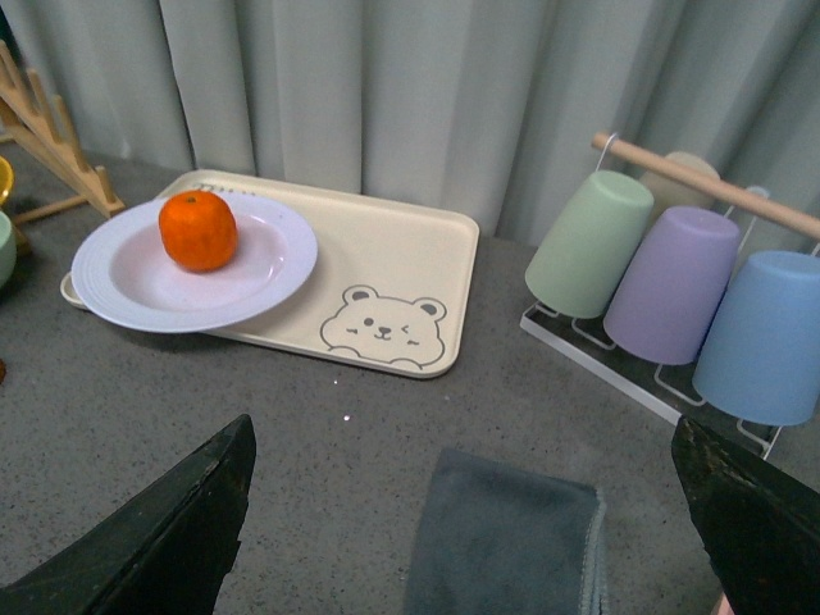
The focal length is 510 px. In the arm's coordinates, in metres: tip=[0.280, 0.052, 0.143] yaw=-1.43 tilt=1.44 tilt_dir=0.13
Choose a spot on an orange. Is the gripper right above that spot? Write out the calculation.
Orange: pixel (199, 229)
Spot straight below the gripper: below the image
Gap right in the image ≈ -0.199 m
Gap up in the image ≈ 0.361 m
Image right, in the arm's axes = (cos(yaw), sin(yaw)) = (cos(-1.43), sin(-1.43)) = (0.140, -0.990)
Image up, in the arm's axes = (-sin(yaw), cos(yaw)) = (0.990, 0.140)
Move = gap right * image right + gap up * image up = -0.199 * (0.140, -0.990) + 0.361 * (0.990, 0.140) = (0.330, 0.248) m
New position = tip + move = (0.280, 0.052) + (0.330, 0.248) = (0.610, 0.300) m
Length of the move = sqrt(0.330^2 + 0.248^2) = 0.413 m
Lined up (within 0.02 m)? 0.413 >= 0.02, so no
